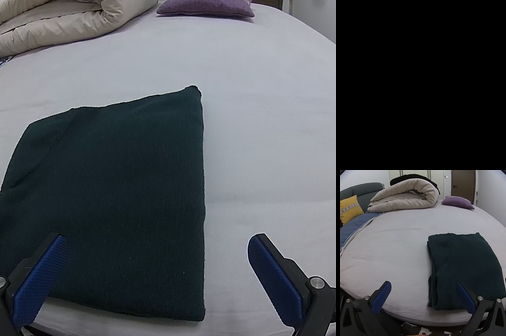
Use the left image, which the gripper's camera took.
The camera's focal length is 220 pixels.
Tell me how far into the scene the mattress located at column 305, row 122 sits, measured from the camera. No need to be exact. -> 11 inches
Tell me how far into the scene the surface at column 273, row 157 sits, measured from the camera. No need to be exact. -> 9 inches
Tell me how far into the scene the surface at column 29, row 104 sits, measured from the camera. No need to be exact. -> 15 inches
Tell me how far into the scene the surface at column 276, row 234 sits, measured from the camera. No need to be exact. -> 7 inches
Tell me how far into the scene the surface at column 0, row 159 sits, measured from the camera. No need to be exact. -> 11 inches
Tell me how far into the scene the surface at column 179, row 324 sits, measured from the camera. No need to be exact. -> 5 inches
